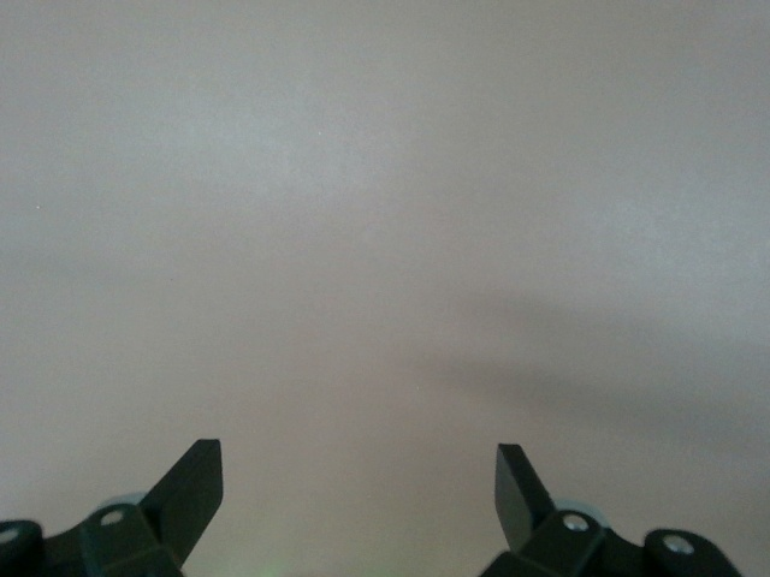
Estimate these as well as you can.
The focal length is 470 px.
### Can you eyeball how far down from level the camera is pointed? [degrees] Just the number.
82

